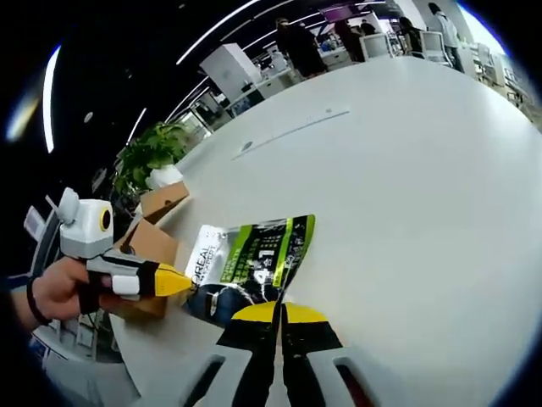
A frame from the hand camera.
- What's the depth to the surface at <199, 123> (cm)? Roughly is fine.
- Around 489 centimetres.
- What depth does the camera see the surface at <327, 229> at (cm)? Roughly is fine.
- Depth: 16 centimetres.
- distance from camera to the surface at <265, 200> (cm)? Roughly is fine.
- It's 23 centimetres away.
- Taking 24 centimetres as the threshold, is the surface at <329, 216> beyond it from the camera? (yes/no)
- No.
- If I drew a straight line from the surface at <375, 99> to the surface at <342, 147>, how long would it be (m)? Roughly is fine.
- Around 0.17 metres, point to point.
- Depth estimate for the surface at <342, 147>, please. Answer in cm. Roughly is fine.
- 21 centimetres or so.
